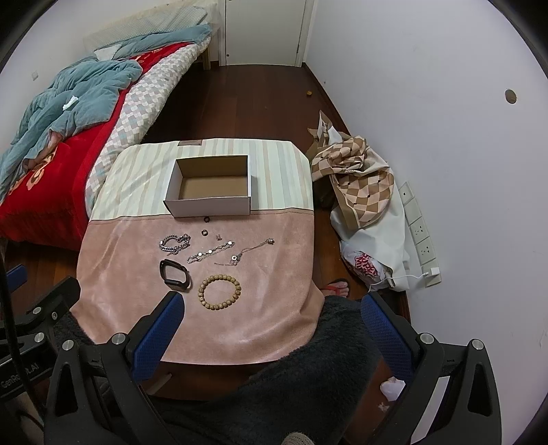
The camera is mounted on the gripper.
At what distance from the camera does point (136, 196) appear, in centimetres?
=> approximately 46cm
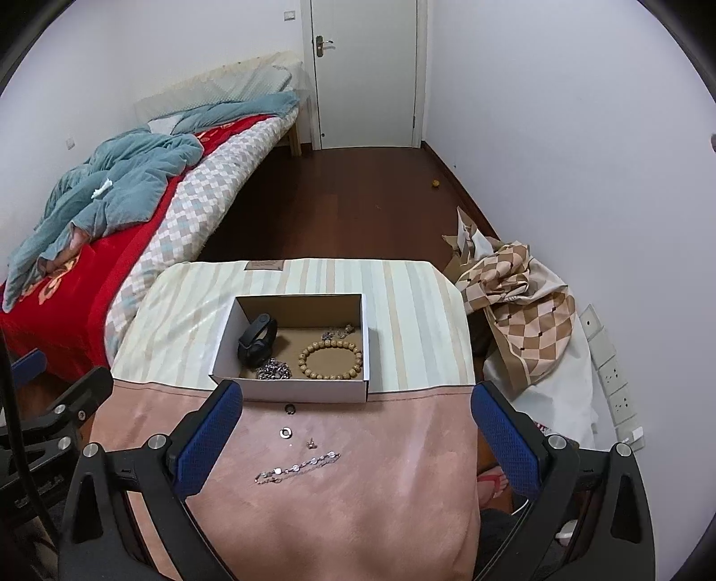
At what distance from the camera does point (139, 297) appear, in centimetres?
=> approximately 44cm
